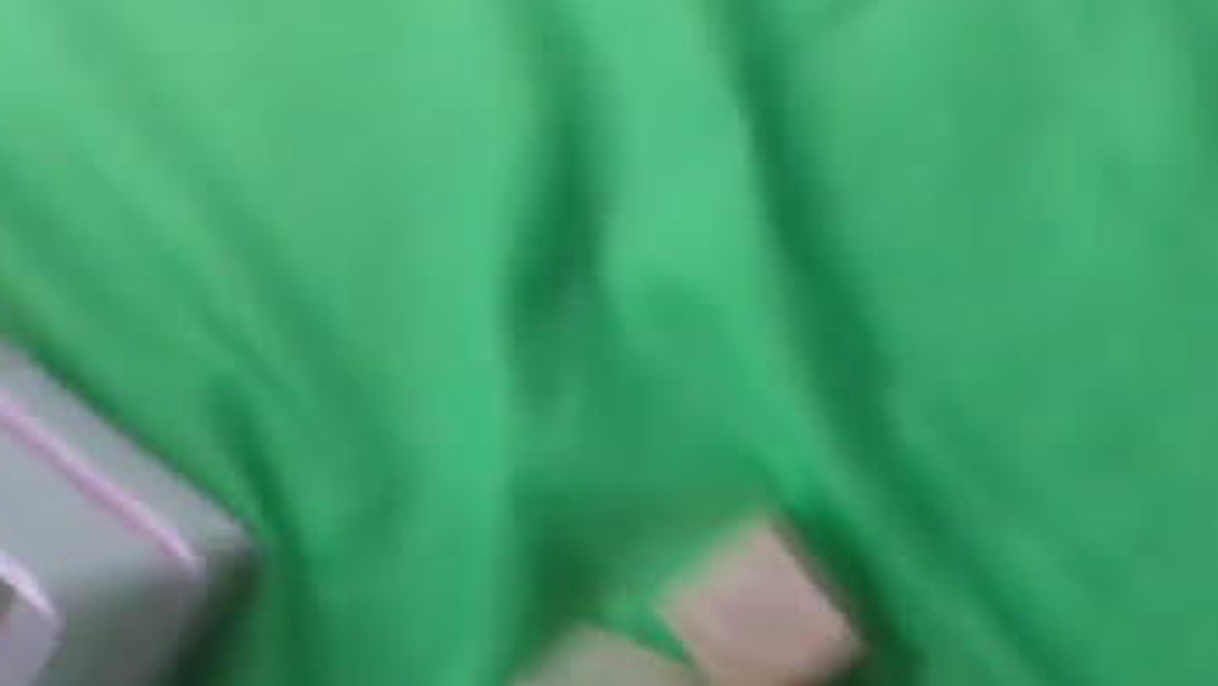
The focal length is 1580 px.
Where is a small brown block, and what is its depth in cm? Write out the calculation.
Location: (764, 635)
Endpoints: (701, 671), (820, 579)
Apparent size = √((820 - 701)² + (671 - 579)²) = 150 px
Physical size ≈ 3.2 cm
Distance = focal length · physical size / apparent size = 1580 · 3.2 / 150 = 33.7 cm
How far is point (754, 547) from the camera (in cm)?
32.8
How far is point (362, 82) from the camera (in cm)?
35.8
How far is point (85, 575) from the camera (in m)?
0.310
